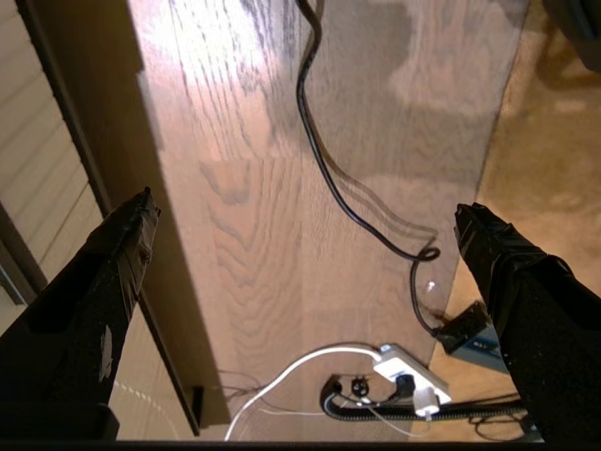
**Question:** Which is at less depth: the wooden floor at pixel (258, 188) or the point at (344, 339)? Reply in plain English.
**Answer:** Between the wooden floor at pixel (258, 188) and the point at (344, 339), the lens is nearest to the wooden floor at pixel (258, 188).

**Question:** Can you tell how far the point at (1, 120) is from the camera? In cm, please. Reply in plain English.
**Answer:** From the viewpoint of this photo, the point at (1, 120) is 25.9 cm away.

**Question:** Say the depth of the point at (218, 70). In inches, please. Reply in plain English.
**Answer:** The point at (218, 70) is at a depth of 17.1 in.

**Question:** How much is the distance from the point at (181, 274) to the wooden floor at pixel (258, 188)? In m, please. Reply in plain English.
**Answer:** The direct distance between the point at (181, 274) and the wooden floor at pixel (258, 188) works out to 0.194 m.

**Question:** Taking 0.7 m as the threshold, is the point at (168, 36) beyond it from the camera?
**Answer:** nope

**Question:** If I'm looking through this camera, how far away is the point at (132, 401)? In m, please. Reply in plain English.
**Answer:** The point at (132, 401) is at a depth of 0.460 m.

